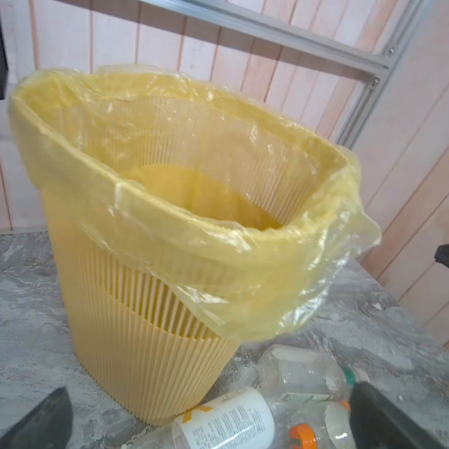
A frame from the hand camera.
- What is the remaining forward travel for the fingers to reach the yellow lattice bin located at (209, 223)?
A: 0.8 in B: 1.4 in C: 2.4 in
- C
- What is the remaining forward travel for the fingers to reach the bottle located at (220, 435)?
A: 8.9 in B: 1.9 in C: 18.9 in D: 4.2 in
- D
- Up or down, and how much, to bring the fingers in line with the bottle located at (220, 435) in the wrist camera picture?
A: up by 8.0 in B: down by 8.0 in
- B
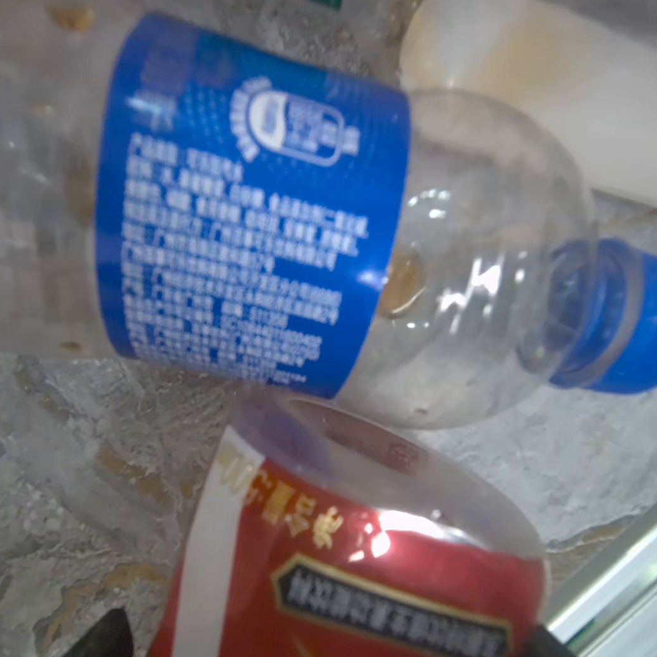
- Up or down, and how much, to bring the fingers in line with the bottle located at (107, 185) in the wrist camera picture?
A: up by 3.3 in B: down by 3.3 in
- A
